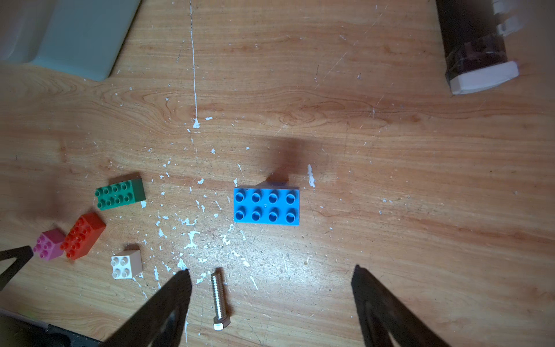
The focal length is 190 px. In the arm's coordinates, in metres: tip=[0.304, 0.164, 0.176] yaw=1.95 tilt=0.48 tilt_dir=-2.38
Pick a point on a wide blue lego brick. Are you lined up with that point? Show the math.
Wide blue lego brick: pixel (270, 205)
Spot straight below the gripper: (290, 226)
Offset right in the picture ~ -0.019 m
Offset up in the picture ~ 0.018 m
Picture right, in the arm's axes = (cos(yaw), sin(yaw)) = (cos(1.95), sin(1.95)) = (-0.370, 0.929)
Picture up, in the arm's axes = (-sin(yaw), cos(yaw)) = (-0.929, -0.370)
Move = offset right * picture right + offset up * picture up = -0.019 * (-0.370, 0.929) + 0.018 * (-0.929, -0.370) = (-0.010, -0.024) m
New position = tip + move = (0.304, 0.164) + (-0.010, -0.024) = (0.294, 0.140) m
Length of the move = sqrt((-0.010)**2 + (-0.024)**2) = 0.026 m
Lined up (within 0.02 m)? 0.026 >= 0.02, so no
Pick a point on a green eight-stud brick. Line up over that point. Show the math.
Green eight-stud brick: pixel (124, 193)
Spot straight below the gripper: (290, 226)
Offset right in the picture ~ -0.245 m
Offset up in the picture ~ 0.015 m
Picture right, in the arm's axes = (cos(yaw), sin(yaw)) = (cos(1.95), sin(1.95)) = (-0.370, 0.929)
Picture up, in the arm's axes = (-sin(yaw), cos(yaw)) = (-0.929, -0.370)
Move = offset right * picture right + offset up * picture up = -0.245 * (-0.370, 0.929) + 0.015 * (-0.929, -0.370) = (0.077, -0.233) m
New position = tip + move = (0.304, 0.164) + (0.077, -0.233) = (0.381, -0.069) m
Length of the move = sqrt(0.077**2 + (-0.233)**2) = 0.245 m
Lined up to begin with (within 0.02 m)? 0.245 >= 0.02, so no
